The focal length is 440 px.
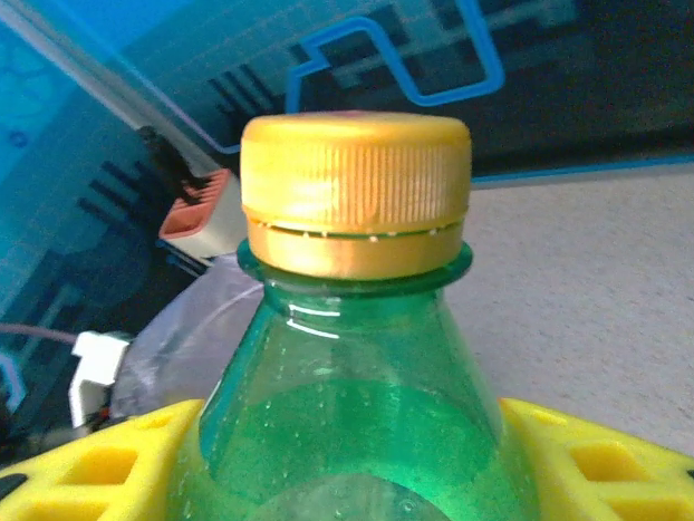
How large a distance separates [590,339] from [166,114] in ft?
2.694

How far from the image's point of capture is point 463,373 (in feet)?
0.241

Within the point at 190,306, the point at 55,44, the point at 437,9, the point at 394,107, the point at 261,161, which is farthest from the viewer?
the point at 55,44

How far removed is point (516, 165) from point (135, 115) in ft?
2.281

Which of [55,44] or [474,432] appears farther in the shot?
[55,44]

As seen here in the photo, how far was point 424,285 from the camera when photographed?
69mm

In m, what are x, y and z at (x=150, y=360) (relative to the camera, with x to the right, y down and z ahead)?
(-0.162, 0.083, 0.356)

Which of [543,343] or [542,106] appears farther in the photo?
[542,106]

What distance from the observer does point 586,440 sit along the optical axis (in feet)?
0.233

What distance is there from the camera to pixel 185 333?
13.93 inches

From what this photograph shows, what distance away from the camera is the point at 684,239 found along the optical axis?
1.527ft

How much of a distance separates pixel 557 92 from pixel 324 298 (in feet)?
1.807

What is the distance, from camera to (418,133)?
2.50 inches

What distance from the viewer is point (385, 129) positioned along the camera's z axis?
0.204 feet

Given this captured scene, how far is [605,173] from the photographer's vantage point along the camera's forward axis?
560 mm

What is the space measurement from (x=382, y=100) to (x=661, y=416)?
0.500 meters

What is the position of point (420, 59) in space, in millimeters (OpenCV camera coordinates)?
(91, -250, 542)

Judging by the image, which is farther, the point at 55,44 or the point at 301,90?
the point at 55,44

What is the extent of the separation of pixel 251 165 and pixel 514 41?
507 millimetres

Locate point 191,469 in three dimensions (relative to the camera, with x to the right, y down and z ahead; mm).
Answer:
(-25, 34, 70)

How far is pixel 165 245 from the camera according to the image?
36.10 inches

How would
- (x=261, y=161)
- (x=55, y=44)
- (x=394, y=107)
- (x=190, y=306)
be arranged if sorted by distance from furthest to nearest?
(x=55, y=44)
(x=394, y=107)
(x=190, y=306)
(x=261, y=161)

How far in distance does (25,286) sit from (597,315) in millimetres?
852
